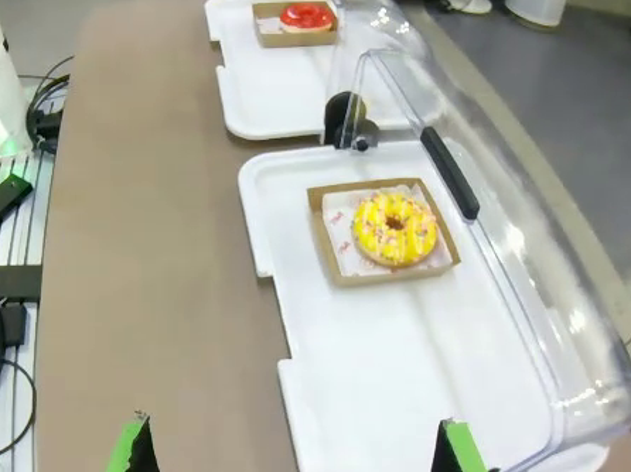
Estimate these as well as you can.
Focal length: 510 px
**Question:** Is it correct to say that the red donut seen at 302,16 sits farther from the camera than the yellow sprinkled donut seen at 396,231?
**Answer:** yes

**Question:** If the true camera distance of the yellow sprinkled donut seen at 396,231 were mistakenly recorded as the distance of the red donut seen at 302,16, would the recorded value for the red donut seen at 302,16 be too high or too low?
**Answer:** too low

